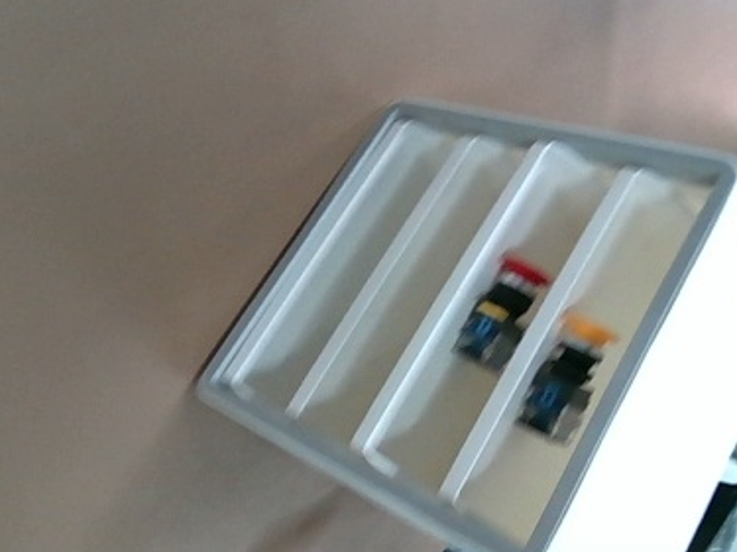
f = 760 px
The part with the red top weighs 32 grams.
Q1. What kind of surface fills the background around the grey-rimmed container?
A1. a plain brownish surface

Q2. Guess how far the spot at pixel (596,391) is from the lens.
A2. Approximately 46.4 centimeters.

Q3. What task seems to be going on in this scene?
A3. sorting small parts into compartments

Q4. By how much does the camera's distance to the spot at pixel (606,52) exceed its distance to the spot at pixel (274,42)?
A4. Depth difference is 35.4 centimeters.

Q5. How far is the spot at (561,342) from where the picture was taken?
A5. That's 47.8 centimeters.

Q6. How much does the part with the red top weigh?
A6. 32 grams

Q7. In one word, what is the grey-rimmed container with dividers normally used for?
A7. sorting

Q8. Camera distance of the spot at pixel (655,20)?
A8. That's 96.2 centimeters.

